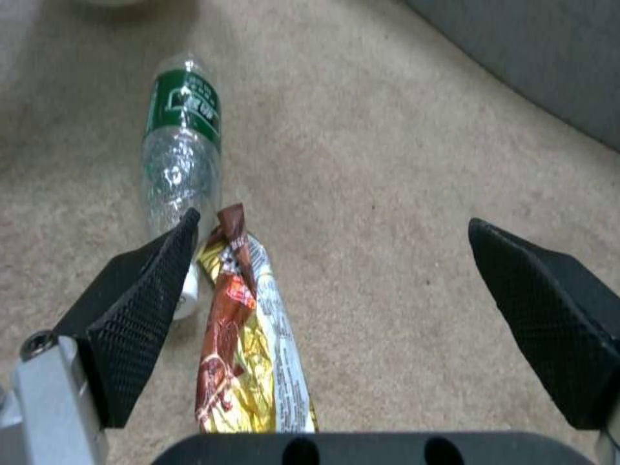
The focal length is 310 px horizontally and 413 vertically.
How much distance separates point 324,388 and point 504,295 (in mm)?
155

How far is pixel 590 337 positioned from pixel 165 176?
22.9 cm

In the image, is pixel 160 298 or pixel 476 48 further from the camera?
pixel 476 48

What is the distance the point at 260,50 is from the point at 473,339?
35.2 centimetres

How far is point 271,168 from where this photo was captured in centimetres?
31.7

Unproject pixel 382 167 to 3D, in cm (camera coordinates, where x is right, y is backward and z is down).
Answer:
(7.9, -34.9, -5.5)

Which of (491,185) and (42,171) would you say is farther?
(491,185)

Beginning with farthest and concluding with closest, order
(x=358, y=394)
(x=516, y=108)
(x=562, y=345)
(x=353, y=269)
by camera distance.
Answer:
1. (x=516, y=108)
2. (x=353, y=269)
3. (x=358, y=394)
4. (x=562, y=345)

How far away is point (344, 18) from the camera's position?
494 millimetres

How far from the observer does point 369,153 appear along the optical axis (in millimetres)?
357

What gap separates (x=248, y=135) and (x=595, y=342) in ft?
1.01

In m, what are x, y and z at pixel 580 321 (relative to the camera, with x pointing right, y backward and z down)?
(0.062, -0.072, 0.015)

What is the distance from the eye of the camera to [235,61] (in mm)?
389

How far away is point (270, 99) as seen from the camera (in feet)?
1.20

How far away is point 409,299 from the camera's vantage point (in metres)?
0.28

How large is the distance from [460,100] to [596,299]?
16.83 inches

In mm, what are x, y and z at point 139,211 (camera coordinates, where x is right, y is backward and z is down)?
(-146, -264, -14)

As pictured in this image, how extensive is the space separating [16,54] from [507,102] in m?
0.62

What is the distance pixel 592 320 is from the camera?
0.07 m

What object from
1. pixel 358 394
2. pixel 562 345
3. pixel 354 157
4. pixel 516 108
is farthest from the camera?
pixel 516 108

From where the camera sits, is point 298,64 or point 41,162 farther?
point 298,64

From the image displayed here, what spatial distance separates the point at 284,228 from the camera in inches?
11.22

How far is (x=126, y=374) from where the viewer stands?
0.08m
